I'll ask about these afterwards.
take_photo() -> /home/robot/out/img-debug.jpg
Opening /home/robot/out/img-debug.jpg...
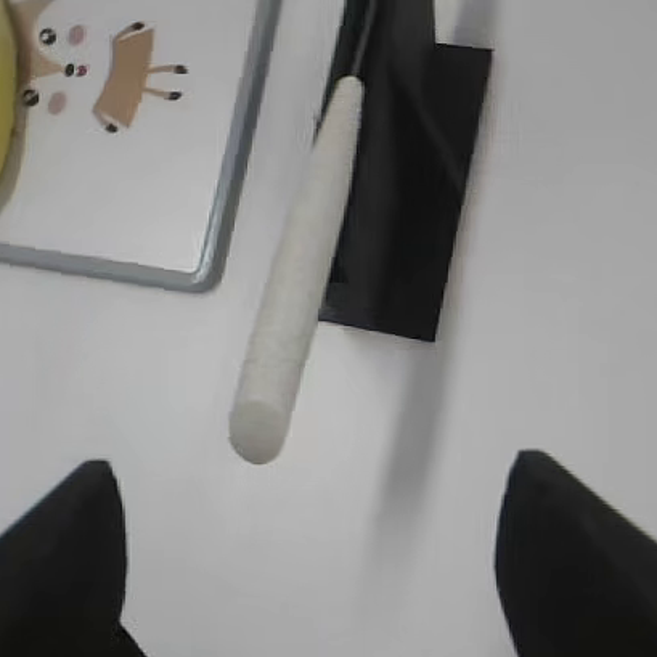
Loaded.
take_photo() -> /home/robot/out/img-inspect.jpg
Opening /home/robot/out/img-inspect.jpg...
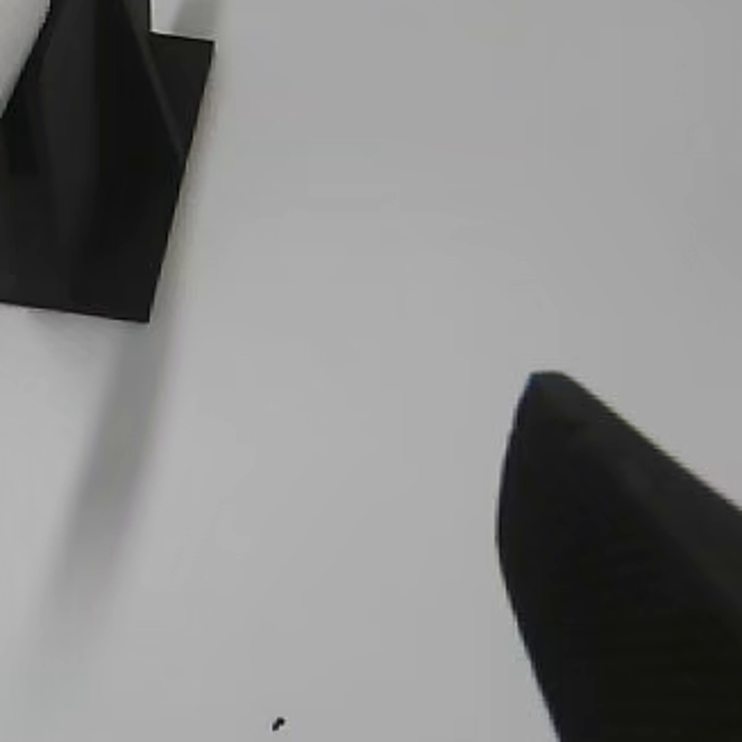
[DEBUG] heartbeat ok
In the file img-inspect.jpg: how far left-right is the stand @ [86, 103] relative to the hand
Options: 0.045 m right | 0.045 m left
0.045 m left
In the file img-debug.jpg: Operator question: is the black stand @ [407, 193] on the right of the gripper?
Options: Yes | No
Yes
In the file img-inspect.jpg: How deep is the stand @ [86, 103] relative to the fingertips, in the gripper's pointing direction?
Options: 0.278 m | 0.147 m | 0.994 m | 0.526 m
0.278 m
